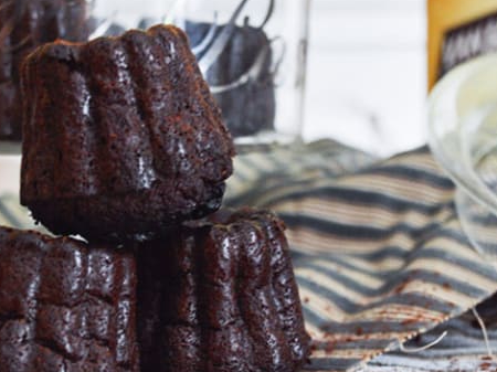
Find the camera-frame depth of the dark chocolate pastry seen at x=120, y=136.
36.6 centimeters
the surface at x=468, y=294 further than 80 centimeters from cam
No
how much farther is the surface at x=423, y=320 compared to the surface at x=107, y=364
10.7 centimeters
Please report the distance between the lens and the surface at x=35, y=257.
36.6 centimeters
